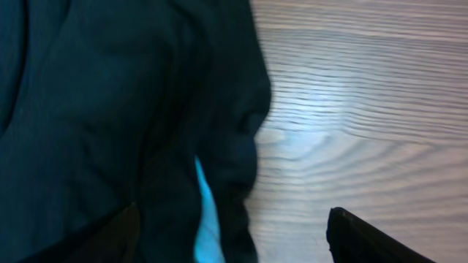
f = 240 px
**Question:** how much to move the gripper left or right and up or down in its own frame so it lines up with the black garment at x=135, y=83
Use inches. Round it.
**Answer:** Left: 3 inches, up: 1 inch

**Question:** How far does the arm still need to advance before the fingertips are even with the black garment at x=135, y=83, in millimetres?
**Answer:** 114 millimetres

